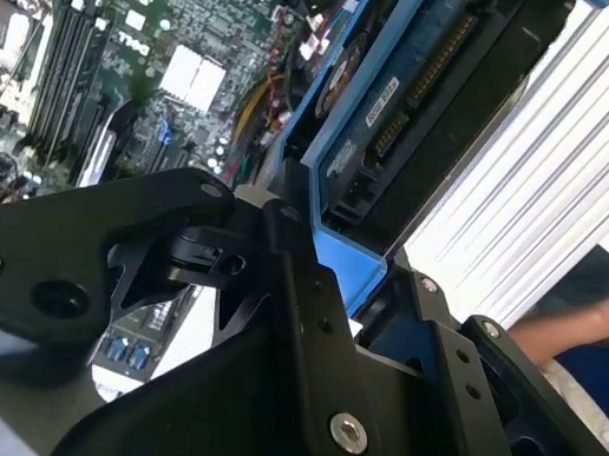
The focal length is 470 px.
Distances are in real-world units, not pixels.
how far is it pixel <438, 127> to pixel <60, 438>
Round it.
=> Around 10 cm.
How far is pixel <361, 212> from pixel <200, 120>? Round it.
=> Around 33 cm, point to point.
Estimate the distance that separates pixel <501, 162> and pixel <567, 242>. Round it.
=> About 13 cm apart.
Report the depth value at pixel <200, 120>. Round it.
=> Pixel <200, 120> sits about 42 cm away.
